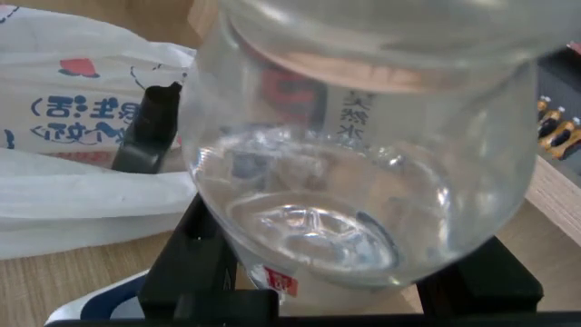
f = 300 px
**For this photo, is the spot at column 54, row 180 or the spot at column 172, row 183 closer to the camera? Return JSON.**
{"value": "spot at column 54, row 180"}

**From the camera, how far is the spot at column 58, row 283? Report lengths in centimetres. Return JSON.**
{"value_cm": 23.6}

**Where along the depth axis is the spot at column 17, row 149, counting from the camera? Report lengths in centimetres. Return JSON.**
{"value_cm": 27.7}

**The spot at column 21, row 115 closer than 20cm to the lens? Return JSON.**
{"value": false}

**How far does the camera sit from the spot at column 71, row 295? Report lengths in centimetres. Return JSON.**
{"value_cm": 23.4}

**How far from the camera would you say the spot at column 161, row 138 is? Report lengths in centimetres. Return JSON.**
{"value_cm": 26.9}

**In three-dimensional space, how far apart are the spot at column 71, row 295 and the spot at column 54, row 180? Report lengths in centimetres. Return JSON.**
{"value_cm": 9.8}

